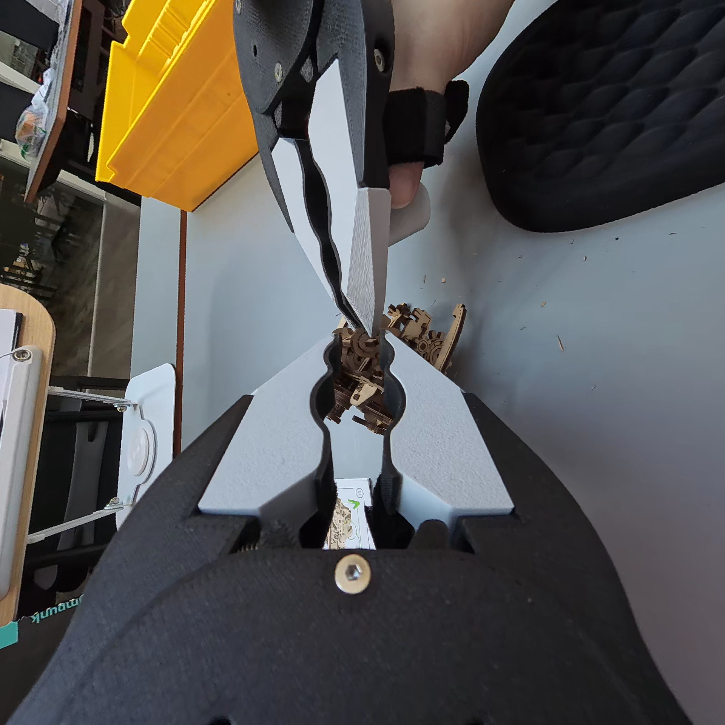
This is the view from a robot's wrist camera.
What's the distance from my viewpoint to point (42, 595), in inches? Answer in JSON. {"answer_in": 40.4}
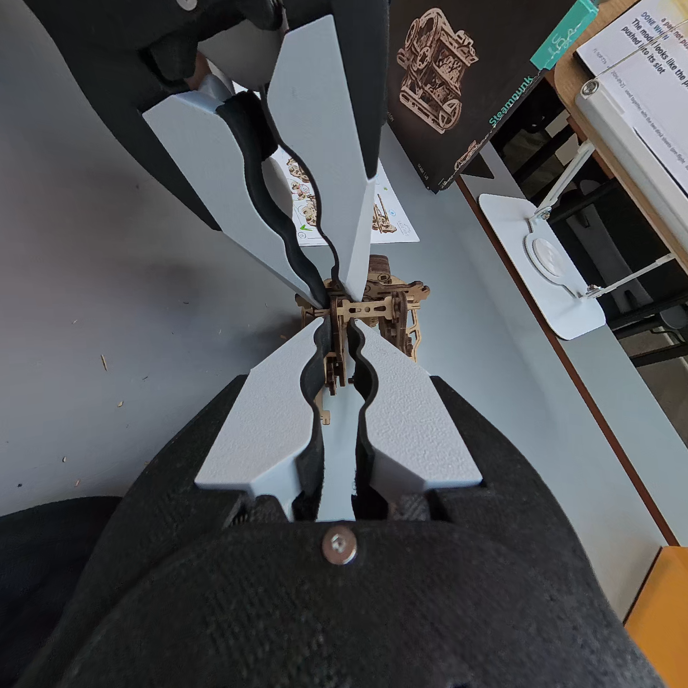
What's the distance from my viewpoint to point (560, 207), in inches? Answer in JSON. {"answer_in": 43.5}
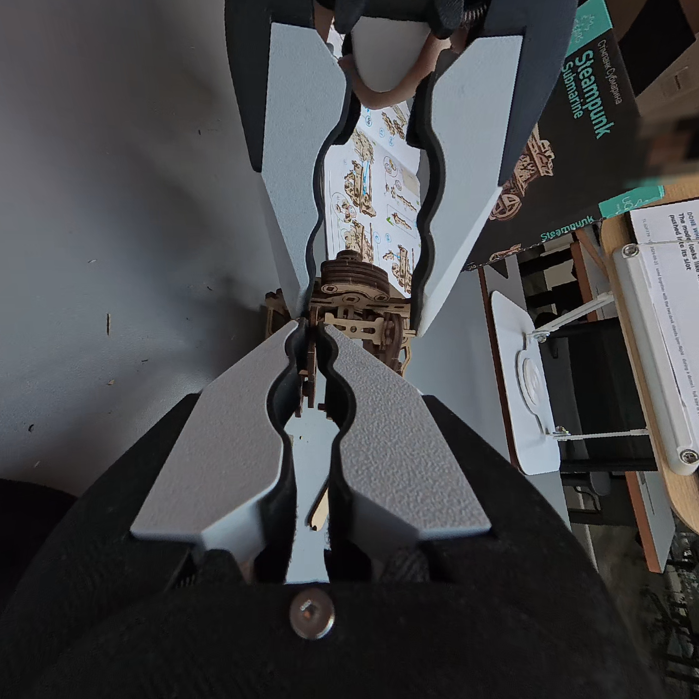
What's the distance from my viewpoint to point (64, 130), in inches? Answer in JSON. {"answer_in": 5.5}
